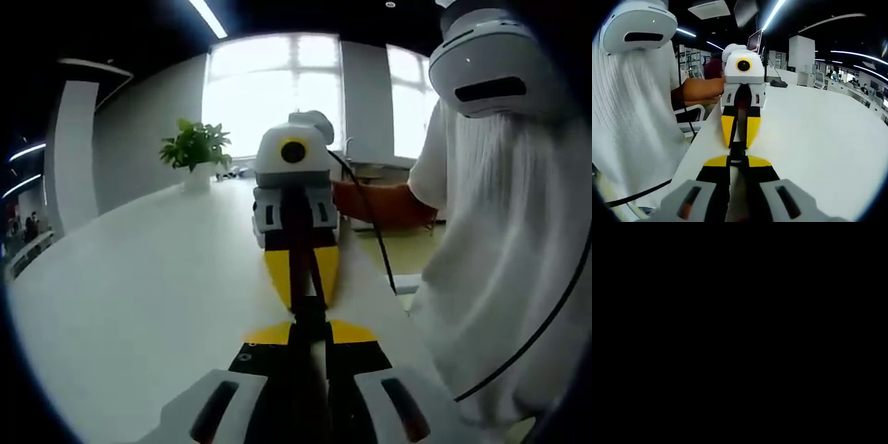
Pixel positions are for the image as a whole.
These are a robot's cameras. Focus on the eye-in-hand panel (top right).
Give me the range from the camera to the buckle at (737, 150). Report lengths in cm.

14.1 centimetres

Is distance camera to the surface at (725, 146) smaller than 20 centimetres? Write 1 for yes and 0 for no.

1

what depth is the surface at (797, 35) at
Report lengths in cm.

318.4 centimetres

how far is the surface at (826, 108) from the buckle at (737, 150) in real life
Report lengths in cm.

36.0 centimetres

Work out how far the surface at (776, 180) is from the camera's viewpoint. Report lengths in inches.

2.5 inches

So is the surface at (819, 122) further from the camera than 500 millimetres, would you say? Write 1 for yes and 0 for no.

0

